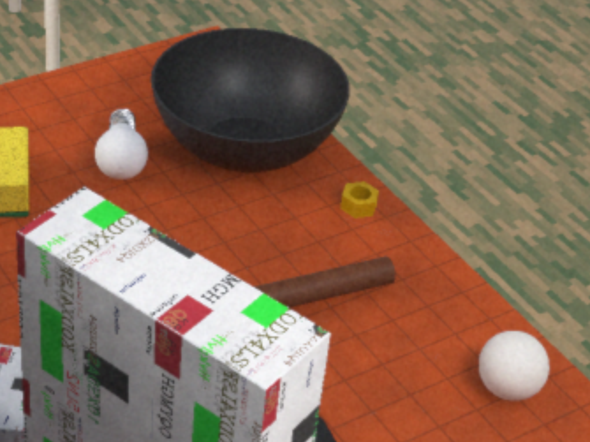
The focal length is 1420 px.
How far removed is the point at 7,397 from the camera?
110.8 centimetres

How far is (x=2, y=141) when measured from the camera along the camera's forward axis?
4.373ft

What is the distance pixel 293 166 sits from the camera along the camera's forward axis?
1.410 meters

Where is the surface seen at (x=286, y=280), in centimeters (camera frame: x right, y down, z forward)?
(-0.8, 5.2, 124.4)

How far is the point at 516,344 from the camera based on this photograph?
1.165m

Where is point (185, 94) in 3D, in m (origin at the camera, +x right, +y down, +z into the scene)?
(-0.111, -0.129, 1.439)

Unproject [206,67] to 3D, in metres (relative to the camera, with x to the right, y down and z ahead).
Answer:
(-0.090, -0.157, 1.455)

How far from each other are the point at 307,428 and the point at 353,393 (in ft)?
1.072

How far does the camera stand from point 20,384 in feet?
3.670

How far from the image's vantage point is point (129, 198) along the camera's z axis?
135.0cm

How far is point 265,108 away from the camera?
4.808 ft

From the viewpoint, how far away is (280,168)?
137.4cm

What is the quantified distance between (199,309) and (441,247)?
546 millimetres

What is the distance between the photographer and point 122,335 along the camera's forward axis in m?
0.845
